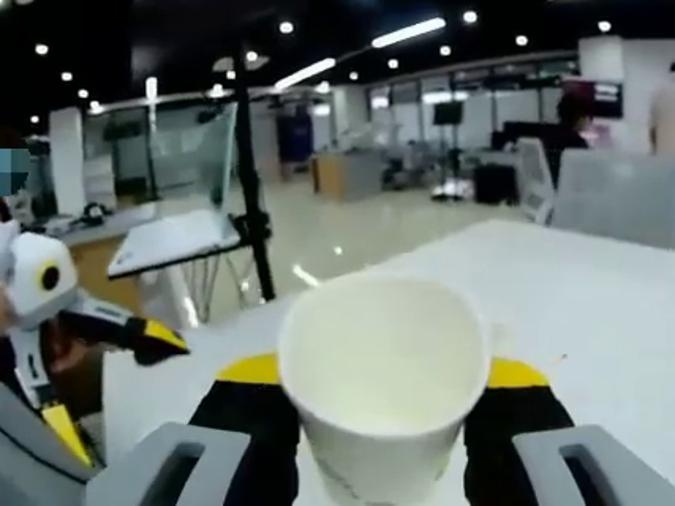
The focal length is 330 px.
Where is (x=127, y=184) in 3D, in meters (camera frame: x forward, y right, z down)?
(5.626, -4.228, -1.187)

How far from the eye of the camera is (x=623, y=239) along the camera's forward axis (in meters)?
0.717

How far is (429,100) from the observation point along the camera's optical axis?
5298 millimetres

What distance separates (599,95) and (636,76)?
233.5 centimetres

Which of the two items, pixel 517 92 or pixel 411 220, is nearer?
pixel 411 220

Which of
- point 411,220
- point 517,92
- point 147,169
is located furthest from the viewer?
point 147,169

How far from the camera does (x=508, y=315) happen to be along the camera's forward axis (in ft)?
1.726

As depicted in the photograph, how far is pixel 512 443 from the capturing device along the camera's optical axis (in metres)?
0.062

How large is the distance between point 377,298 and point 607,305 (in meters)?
0.614

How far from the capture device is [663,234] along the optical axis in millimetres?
607

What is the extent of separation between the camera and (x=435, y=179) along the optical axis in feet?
18.539

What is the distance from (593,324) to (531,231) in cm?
54.9

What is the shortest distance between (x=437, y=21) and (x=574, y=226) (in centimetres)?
383.0

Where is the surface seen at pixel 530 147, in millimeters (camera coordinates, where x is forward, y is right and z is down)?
(1715, 1164, -616)

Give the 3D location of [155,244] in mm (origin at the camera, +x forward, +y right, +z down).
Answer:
(625, -379, -6)

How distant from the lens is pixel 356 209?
4.904 metres

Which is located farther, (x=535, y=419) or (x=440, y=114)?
(x=440, y=114)

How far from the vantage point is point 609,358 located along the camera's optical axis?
1.152 feet

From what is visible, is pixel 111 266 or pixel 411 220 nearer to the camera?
pixel 111 266

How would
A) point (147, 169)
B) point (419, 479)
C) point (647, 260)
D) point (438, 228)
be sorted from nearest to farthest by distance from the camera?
1. point (419, 479)
2. point (647, 260)
3. point (438, 228)
4. point (147, 169)

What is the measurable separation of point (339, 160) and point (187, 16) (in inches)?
192.21

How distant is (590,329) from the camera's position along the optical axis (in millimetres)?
426

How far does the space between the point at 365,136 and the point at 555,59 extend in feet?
11.917
